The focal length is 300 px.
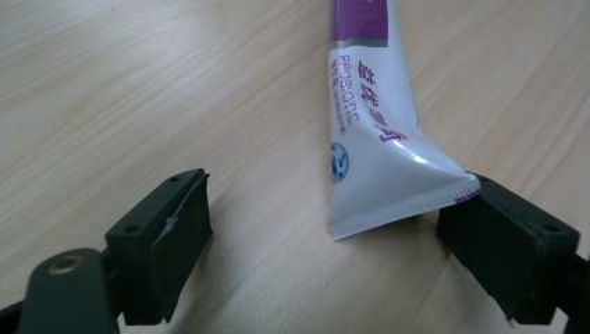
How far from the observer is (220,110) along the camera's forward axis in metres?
0.133

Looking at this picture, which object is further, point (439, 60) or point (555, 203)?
point (439, 60)

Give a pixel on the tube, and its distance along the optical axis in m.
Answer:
(376, 139), 0.087 m

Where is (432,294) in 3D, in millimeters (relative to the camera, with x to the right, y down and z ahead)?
(44, 41, 97)

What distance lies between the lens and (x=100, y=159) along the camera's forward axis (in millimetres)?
122

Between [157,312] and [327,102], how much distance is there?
103 millimetres

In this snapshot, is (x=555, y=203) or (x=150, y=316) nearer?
(x=150, y=316)

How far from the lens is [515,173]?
118 millimetres

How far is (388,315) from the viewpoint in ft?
0.310

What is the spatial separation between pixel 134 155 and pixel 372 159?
0.311ft

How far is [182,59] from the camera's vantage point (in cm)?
15.0

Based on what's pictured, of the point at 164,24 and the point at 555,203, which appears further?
the point at 164,24

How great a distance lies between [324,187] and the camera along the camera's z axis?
0.379 feet

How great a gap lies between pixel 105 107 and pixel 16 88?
0.047m

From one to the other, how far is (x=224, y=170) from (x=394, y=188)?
2.56 inches

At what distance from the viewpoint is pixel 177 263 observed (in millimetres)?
71

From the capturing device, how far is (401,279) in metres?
0.100

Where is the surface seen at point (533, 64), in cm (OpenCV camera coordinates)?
(11.6, -5.0, 14.5)
